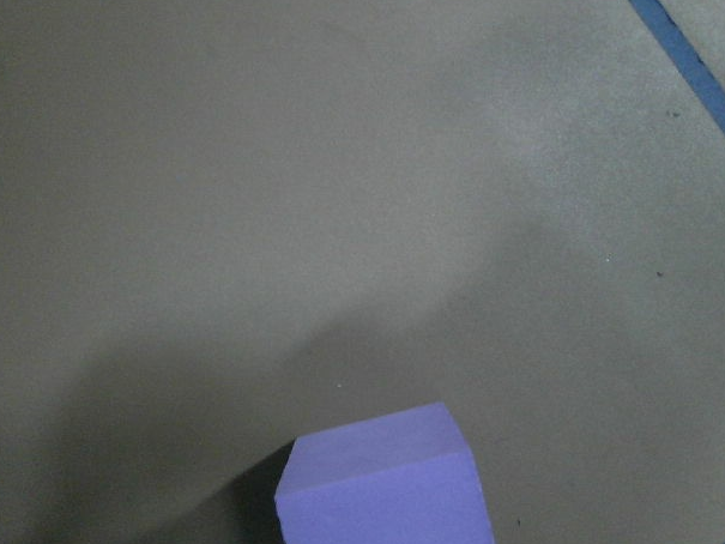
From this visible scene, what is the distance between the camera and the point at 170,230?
221 millimetres

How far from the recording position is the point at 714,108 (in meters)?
0.221

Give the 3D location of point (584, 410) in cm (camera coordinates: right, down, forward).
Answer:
(8.9, 5.6, 22.1)

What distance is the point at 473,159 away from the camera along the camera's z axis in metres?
0.221

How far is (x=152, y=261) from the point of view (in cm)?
22.1

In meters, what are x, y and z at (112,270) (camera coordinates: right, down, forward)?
(-0.100, -0.001, 0.222)

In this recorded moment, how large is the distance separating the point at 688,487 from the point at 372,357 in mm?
138

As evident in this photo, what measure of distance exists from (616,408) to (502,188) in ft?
0.325

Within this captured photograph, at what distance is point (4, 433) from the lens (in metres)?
0.222

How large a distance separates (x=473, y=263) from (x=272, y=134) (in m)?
0.095

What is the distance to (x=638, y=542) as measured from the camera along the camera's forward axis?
221 mm

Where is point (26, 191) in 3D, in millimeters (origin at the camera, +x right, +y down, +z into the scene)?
(-133, -32, 221)

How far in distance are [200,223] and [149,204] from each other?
22mm

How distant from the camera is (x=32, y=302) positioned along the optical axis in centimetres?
22.2

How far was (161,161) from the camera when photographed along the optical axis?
22.1cm

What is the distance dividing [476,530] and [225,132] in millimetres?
168

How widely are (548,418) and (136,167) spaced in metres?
0.193

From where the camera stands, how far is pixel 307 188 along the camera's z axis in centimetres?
22.1
